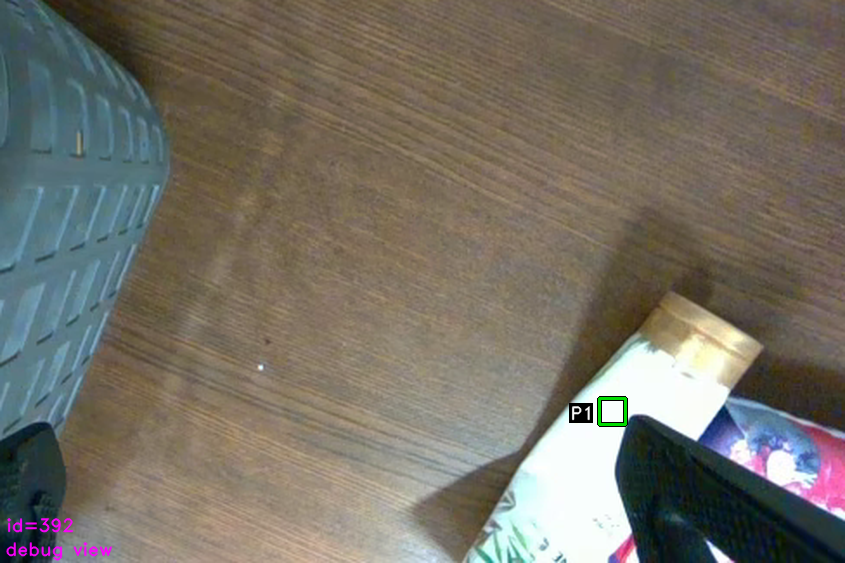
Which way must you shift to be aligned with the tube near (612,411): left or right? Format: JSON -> {"estimate": "right"}
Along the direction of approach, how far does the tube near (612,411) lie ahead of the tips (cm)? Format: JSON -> {"estimate_cm": 14.9}
